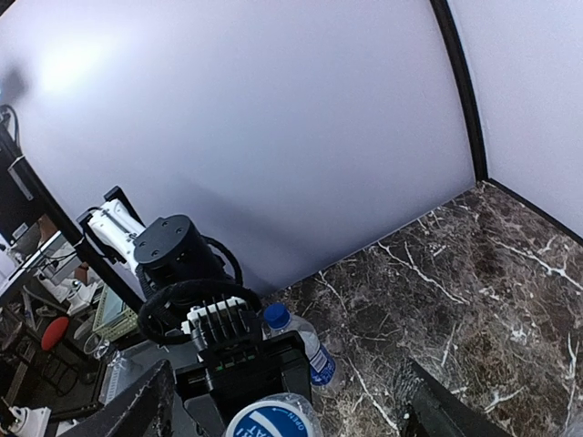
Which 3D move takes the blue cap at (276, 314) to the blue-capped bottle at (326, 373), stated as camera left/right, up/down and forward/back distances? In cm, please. right: 7.4 cm, down: 11.5 cm, forward: 5.3 cm
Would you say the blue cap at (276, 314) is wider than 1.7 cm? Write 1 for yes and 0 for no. 1
